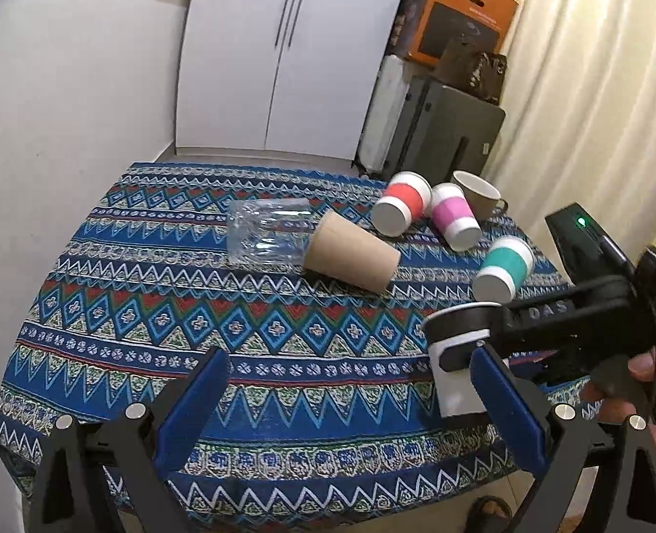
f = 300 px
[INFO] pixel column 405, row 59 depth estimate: 1.067 meters
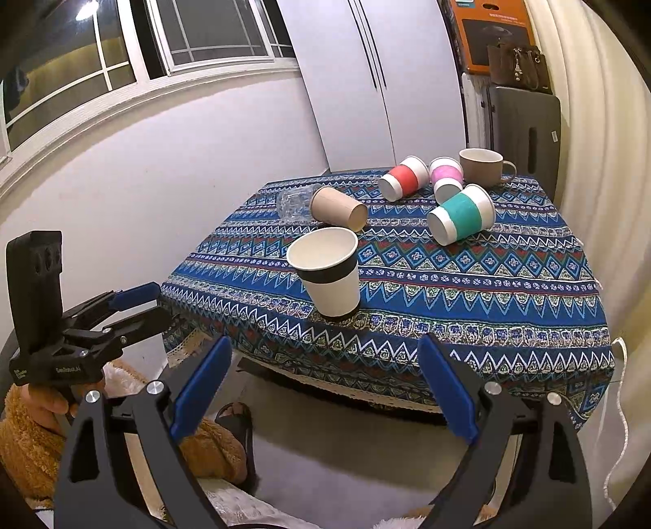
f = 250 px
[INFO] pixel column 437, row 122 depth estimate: 1.223 meters
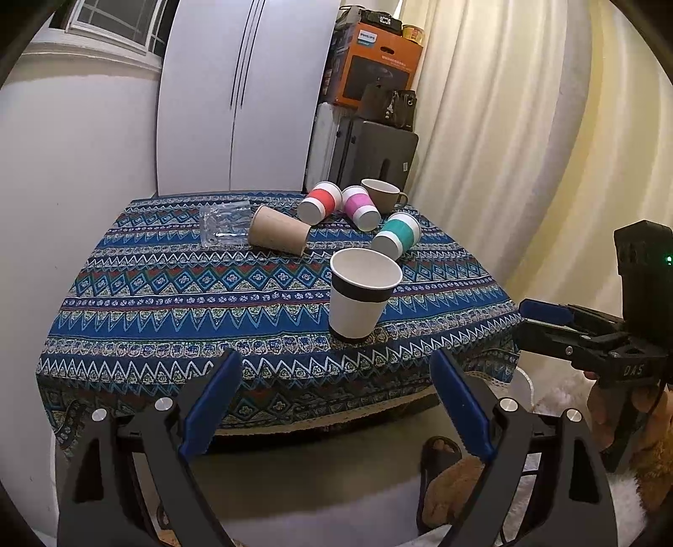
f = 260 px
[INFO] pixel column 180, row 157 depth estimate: 1.248 meters
